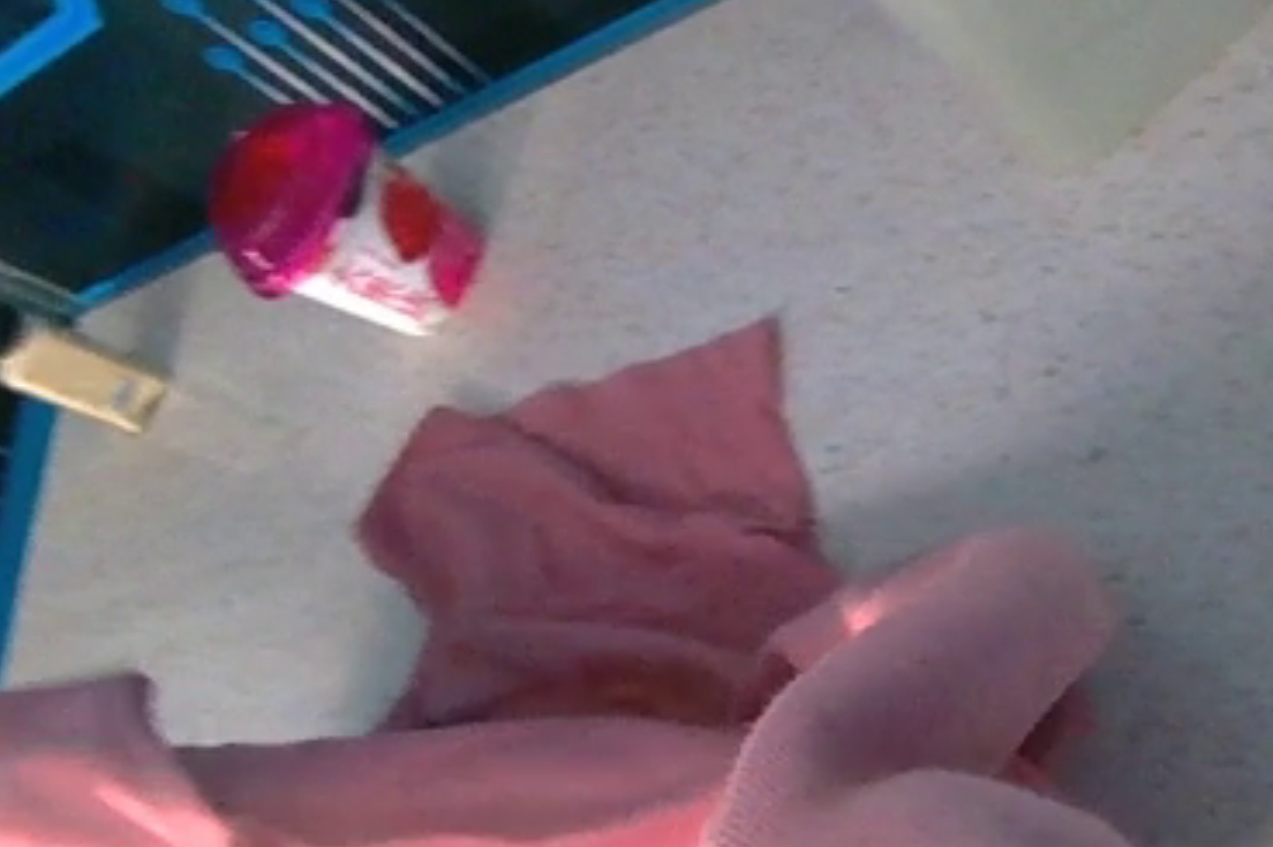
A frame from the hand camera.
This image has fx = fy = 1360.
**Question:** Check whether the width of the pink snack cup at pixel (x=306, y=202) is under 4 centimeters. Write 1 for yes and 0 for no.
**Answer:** 0

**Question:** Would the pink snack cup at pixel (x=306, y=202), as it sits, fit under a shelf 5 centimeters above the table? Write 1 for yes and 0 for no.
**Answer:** 0

